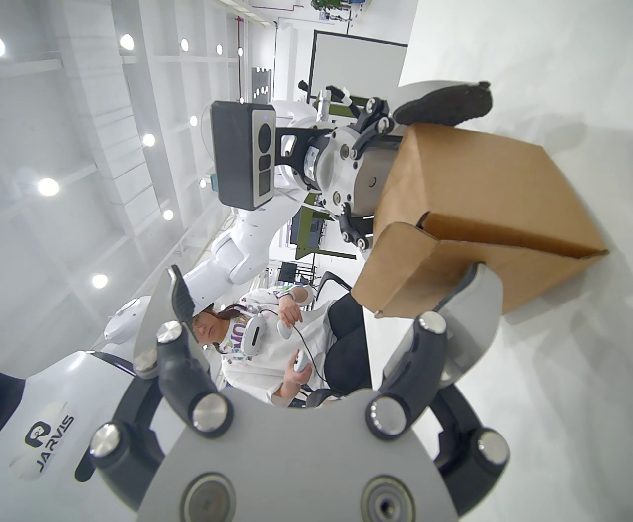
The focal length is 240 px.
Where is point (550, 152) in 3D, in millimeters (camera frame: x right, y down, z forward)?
(136, -53, 125)

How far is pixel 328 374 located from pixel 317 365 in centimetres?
6.6

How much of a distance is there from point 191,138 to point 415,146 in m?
6.10

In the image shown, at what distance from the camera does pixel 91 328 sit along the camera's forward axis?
3.73 m

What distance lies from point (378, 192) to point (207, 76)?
21.189 ft

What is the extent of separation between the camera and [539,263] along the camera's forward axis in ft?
0.32

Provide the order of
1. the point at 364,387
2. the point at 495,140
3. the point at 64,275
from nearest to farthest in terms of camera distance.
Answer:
the point at 495,140, the point at 364,387, the point at 64,275

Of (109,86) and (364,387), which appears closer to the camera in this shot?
(364,387)

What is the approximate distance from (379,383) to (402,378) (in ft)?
1.16

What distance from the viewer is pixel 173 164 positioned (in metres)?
4.72

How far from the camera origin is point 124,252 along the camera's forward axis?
420.8 centimetres

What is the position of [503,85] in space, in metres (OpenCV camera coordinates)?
(0.141, -0.119, 0.164)

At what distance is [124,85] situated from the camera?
373.4cm

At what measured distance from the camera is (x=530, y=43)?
0.457 feet

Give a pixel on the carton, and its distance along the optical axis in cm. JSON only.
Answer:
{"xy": [484, 197], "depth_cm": 10.1}

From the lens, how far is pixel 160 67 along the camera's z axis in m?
4.00

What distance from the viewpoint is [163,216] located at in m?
4.89
